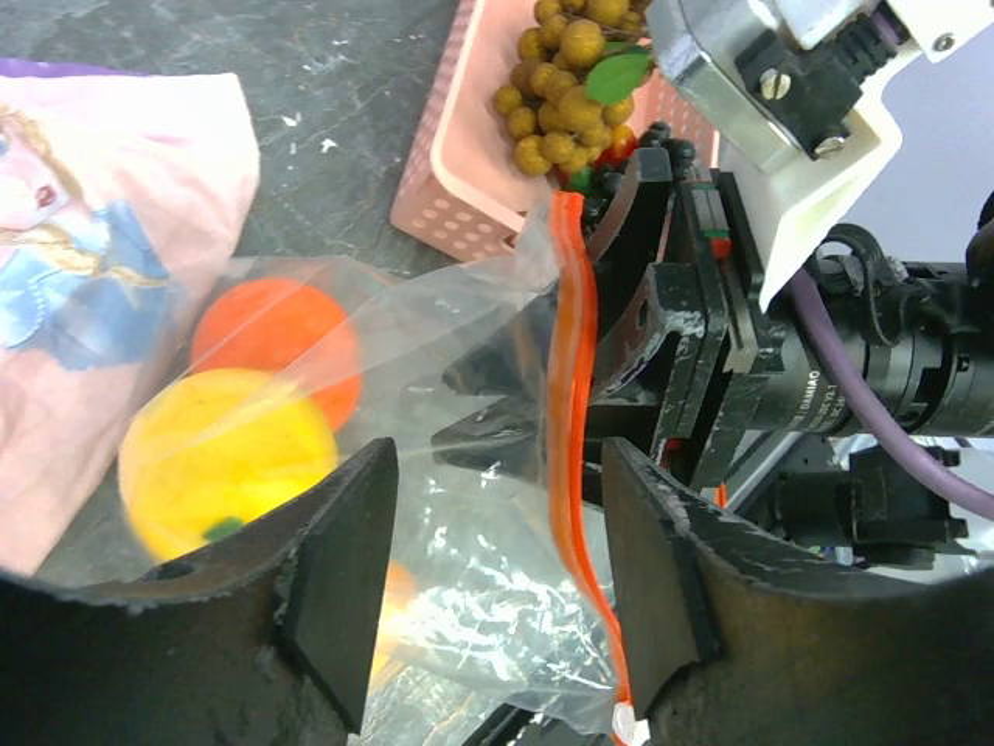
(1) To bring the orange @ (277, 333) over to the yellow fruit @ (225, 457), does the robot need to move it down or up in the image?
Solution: down
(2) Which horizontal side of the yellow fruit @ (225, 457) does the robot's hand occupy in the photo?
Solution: right
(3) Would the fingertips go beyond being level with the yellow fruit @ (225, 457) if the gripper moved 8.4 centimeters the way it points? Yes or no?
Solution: Yes.
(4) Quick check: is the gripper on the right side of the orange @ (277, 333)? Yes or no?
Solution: Yes.
